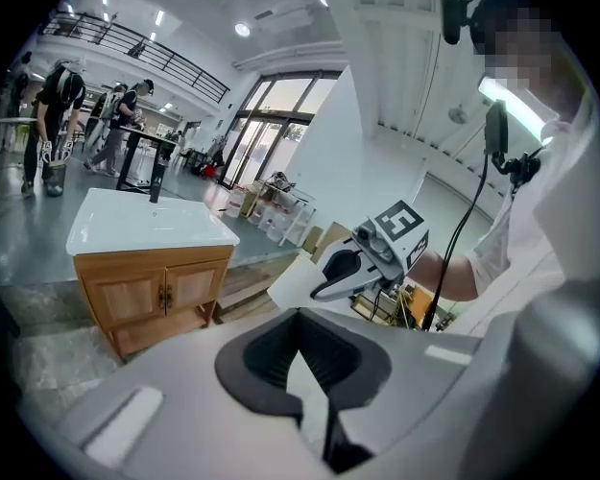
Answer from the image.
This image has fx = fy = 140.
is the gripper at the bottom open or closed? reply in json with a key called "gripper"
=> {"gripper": "open"}
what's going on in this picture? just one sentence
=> a fisheye view from a gripper shows a big bright room with a white-topped wooden cabinet, a person close by on the right with a device that has a black and white marker on it, and a few people in the background.
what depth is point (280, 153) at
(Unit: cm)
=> Roughly 313 cm.
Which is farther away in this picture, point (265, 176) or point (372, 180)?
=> Point (265, 176) is more distant.
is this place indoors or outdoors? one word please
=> indoors
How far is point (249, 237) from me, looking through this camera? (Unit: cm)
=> Close to 187 cm.
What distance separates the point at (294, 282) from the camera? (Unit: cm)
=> I'd estimate 20 cm.
